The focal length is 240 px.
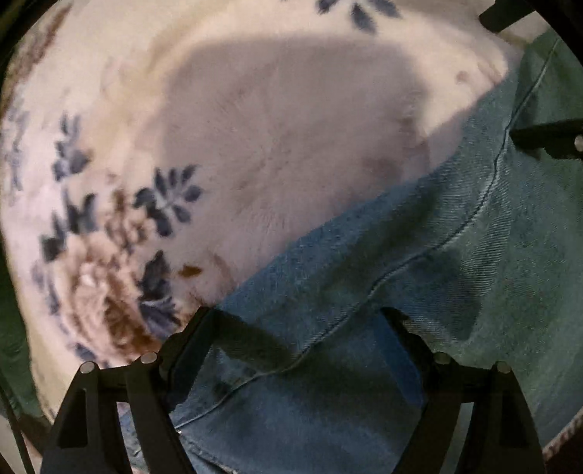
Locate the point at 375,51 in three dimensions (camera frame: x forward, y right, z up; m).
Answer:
(0.071, 0.034, 0.076)

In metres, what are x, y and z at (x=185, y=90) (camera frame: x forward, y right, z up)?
(0.081, -0.045, 0.063)

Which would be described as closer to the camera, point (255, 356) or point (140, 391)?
point (140, 391)

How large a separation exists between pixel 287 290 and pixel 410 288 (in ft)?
0.157

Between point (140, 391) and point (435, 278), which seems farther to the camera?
point (435, 278)

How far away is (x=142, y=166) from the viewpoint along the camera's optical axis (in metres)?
0.087

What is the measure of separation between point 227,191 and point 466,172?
0.309 feet

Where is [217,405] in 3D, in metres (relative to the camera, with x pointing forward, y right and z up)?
(0.098, -0.039, -0.088)

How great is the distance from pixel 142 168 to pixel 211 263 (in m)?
0.053

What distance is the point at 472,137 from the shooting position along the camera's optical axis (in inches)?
2.82

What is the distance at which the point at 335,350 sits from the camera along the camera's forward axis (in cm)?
9.0

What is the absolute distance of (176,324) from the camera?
0.311ft

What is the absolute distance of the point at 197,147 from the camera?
84mm

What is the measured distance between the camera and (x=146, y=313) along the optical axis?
0.315ft

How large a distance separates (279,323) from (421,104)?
10.4cm

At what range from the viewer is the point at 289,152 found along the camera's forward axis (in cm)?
8.1

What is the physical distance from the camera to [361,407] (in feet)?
0.287

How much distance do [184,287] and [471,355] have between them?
5.40 inches

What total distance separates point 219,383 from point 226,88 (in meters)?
0.132

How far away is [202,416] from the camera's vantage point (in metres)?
0.099
